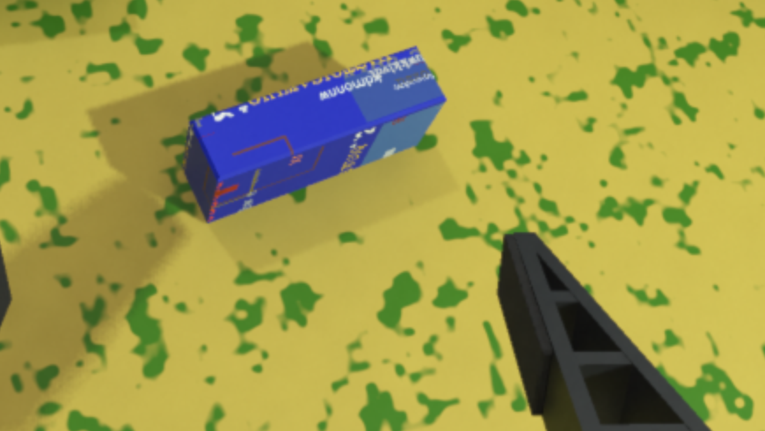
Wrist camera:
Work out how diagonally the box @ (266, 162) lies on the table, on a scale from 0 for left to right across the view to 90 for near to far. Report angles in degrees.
28 deg
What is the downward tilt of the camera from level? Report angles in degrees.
63 deg
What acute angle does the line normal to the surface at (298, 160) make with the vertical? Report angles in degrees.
89 deg
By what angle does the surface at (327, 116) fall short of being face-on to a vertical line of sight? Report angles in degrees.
0 deg
